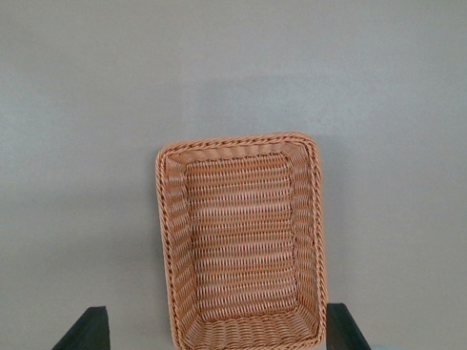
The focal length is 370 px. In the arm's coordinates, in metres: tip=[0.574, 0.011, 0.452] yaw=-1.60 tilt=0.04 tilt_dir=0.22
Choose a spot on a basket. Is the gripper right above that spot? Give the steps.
Basket: pixel (238, 198)
Spot straight below the gripper: (236, 192)
Error right in the picture ≈ 0.003 m
Error up in the picture ≈ -0.012 m
Picture right, in the arm's axes = (cos(yaw), sin(yaw)) = (cos(-1.60), sin(-1.60)) = (-0.029, -1.000)
Picture up, in the arm's axes = (-sin(yaw), cos(yaw)) = (1.000, -0.029)
Move = error right × picture right + error up × picture up = 0.003 × (-0.029, -1.000) + (-0.012) × (1.000, -0.029) = (-0.012, -0.003) m
New position = tip + move = (0.574, 0.011) + (-0.012, -0.003) = (0.562, 0.008) m
Length of the move = √((-0.012)² + (-0.003)²) = 0.012 m
Lined up (within 0.02 m)? 0.012 < 0.02, so yes
